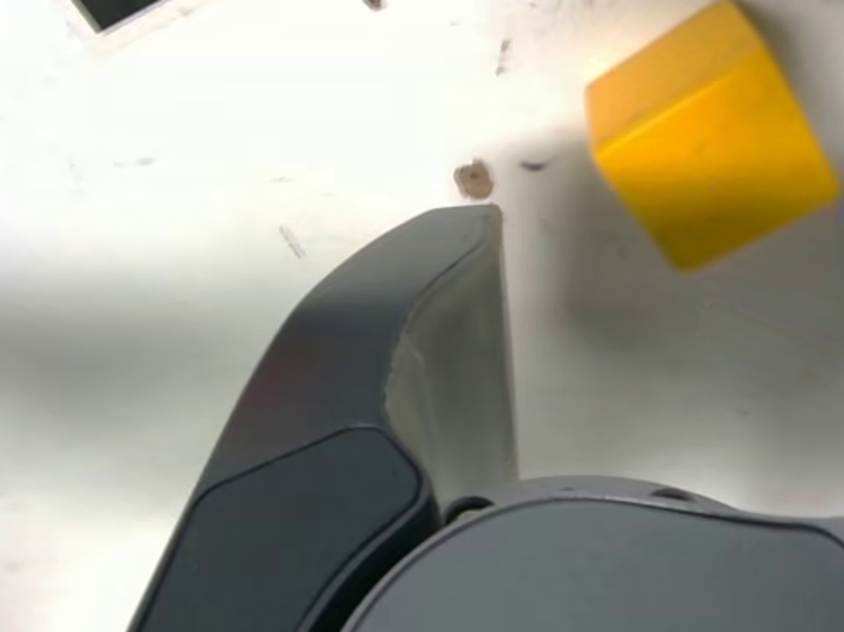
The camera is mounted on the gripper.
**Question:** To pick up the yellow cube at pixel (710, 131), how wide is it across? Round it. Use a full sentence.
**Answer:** The width across the yellow cube at pixel (710, 131) works out to 4 centimeters.

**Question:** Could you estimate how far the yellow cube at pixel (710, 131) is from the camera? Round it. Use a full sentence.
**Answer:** The image puts the yellow cube at pixel (710, 131) at a depth of 14 centimeters.

